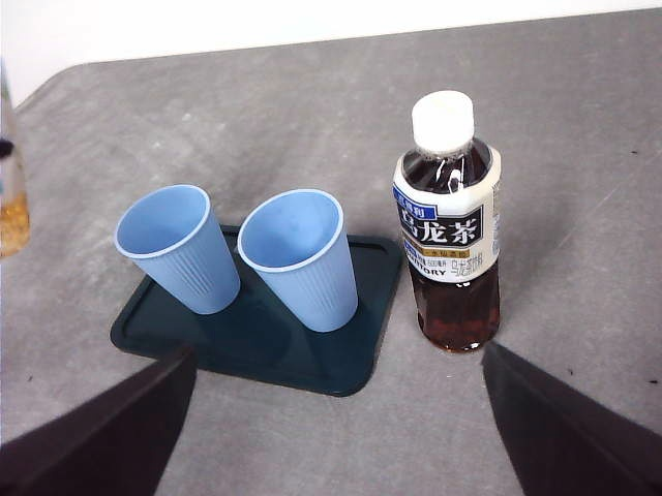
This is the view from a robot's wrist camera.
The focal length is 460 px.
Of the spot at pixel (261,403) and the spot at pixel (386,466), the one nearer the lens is the spot at pixel (386,466).
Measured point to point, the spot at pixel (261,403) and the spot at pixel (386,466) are 11.2 centimetres apart.
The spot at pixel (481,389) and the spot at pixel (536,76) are 40.5 centimetres apart.
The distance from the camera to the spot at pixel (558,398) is 9.0 centimetres.
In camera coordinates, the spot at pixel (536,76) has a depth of 56.8 centimetres.
